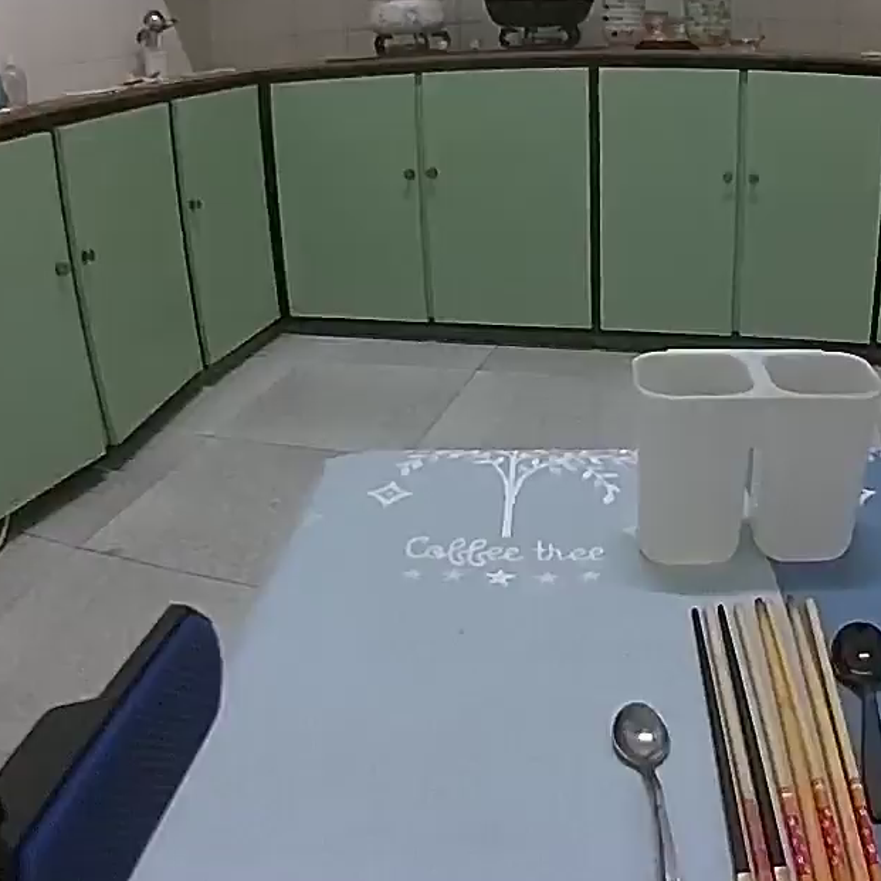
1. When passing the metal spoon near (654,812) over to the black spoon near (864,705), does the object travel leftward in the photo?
no
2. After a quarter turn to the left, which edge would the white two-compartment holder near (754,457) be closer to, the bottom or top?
top
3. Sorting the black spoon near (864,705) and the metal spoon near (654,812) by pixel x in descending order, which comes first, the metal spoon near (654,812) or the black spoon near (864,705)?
the black spoon
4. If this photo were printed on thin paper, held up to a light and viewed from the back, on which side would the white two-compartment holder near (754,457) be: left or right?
left
